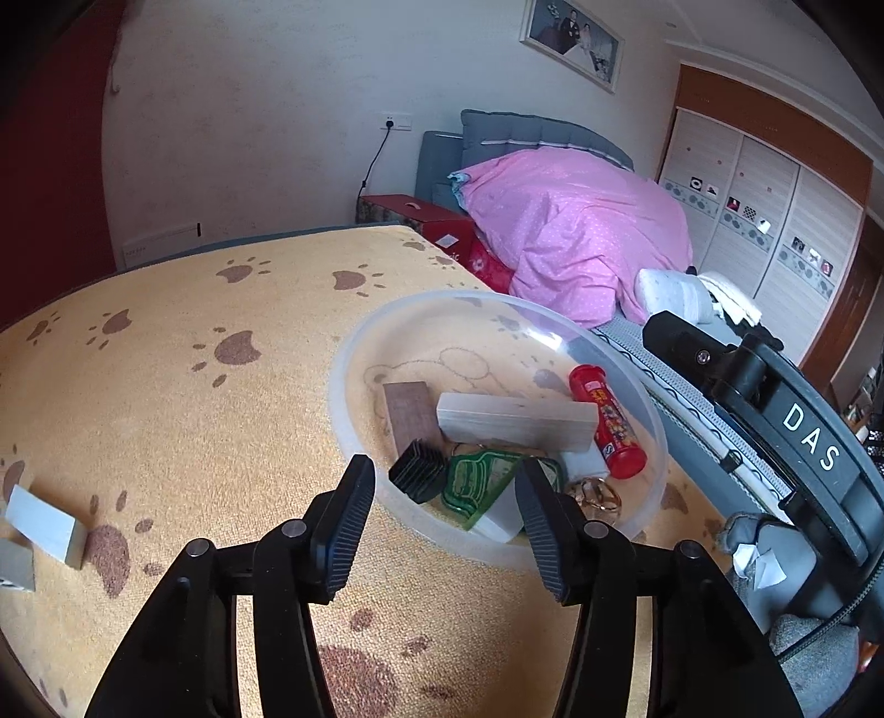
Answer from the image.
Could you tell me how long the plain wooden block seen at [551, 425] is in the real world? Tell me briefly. I'd say 3.4in.
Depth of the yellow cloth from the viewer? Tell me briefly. The camera is 6.9in from the yellow cloth.
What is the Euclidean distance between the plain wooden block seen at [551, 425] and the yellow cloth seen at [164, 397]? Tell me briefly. Around 9.8in.
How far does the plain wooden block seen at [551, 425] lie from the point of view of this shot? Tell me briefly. About 6.9in from the camera.
